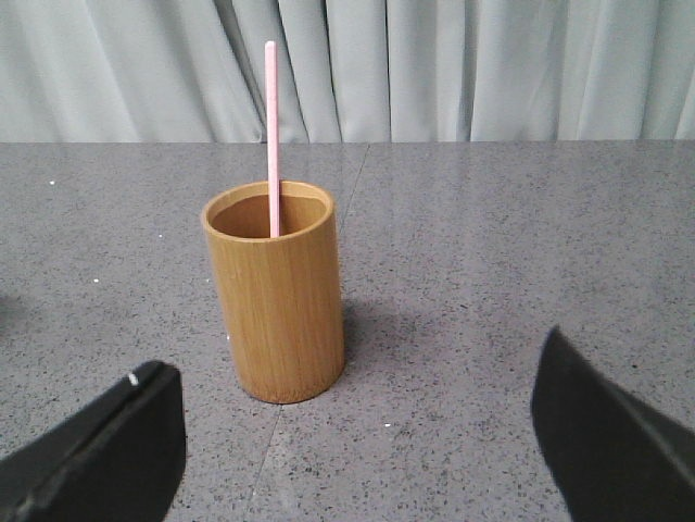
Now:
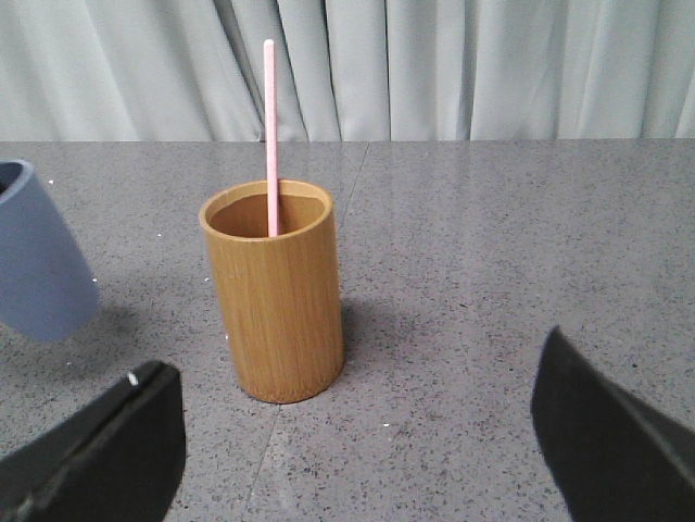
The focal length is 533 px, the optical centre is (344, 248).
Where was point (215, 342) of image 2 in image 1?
[216, 342]
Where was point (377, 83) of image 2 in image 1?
[377, 84]
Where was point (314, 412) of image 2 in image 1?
[315, 413]
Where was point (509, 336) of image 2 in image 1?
[510, 337]
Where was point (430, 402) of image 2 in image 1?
[431, 403]
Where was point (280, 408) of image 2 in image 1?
[282, 408]
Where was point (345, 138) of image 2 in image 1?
[346, 139]
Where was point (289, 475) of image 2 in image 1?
[290, 475]
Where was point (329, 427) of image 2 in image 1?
[330, 428]
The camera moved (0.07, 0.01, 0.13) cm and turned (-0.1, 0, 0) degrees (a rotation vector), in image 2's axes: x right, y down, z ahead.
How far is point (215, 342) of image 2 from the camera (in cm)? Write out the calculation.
Match in image 1: (216, 342)
Lens distortion: small
With the camera's turn undone = (216, 342) rotated by (0.1, 0, 0) degrees = (216, 341)
Disparity in x = 216 − 215 = 1 px, too small to triangulate
Depth by eye ≈ 41.9 cm
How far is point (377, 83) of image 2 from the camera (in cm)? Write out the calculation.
Match in image 1: (377, 84)
Lens distortion: small
With the camera's turn undone = (377, 84) rotated by (0.1, 0, 0) degrees = (377, 83)
Disparity in x = 377 − 377 = 0 px, too small to triangulate
Depth by eye ≈ 70.5 cm
